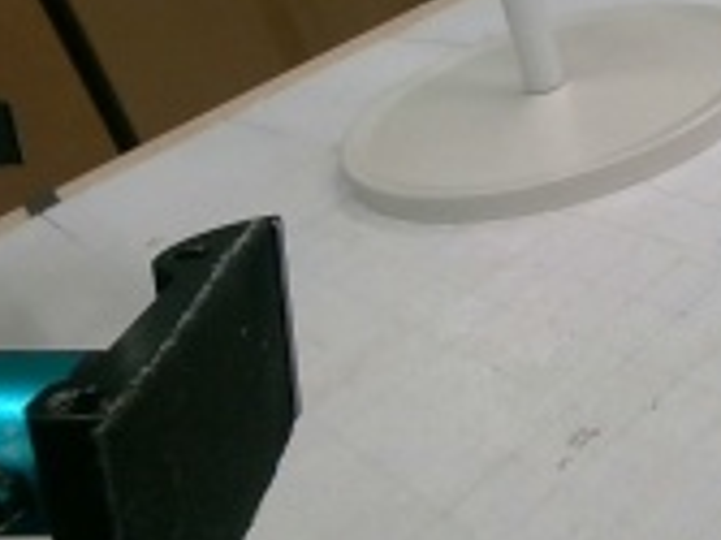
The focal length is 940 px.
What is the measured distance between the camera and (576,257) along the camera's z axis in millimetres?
324

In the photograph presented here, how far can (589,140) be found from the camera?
1.228ft

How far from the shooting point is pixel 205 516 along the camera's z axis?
8.8 cm

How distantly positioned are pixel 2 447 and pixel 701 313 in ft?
0.756

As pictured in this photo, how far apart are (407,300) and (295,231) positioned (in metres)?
0.103

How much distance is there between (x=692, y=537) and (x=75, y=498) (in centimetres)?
16.7

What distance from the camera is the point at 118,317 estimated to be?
0.418 meters

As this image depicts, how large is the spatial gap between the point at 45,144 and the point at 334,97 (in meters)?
1.511

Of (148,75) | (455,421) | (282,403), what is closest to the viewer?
(282,403)

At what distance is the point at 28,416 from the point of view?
2.92 inches

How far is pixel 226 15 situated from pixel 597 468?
192.3 cm

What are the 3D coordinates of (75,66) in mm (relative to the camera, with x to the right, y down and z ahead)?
(-575, -421, 2048)

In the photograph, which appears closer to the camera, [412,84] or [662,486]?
[662,486]

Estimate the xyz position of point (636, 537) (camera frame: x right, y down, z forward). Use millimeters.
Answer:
(63, 62, 210)

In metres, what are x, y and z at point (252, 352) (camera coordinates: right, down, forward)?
(-0.011, 0.008, 0.101)

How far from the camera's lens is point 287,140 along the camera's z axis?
54.0 centimetres

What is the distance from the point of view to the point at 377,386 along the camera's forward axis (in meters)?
0.303

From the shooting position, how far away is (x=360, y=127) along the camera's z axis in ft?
1.582

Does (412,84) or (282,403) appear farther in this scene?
(412,84)

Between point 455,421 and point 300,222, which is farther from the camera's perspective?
point 300,222

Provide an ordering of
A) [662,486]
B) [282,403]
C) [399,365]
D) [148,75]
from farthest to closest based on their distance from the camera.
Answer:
1. [148,75]
2. [399,365]
3. [662,486]
4. [282,403]

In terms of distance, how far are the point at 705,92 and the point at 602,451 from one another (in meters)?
0.198

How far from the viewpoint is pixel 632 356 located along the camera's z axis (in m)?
0.266
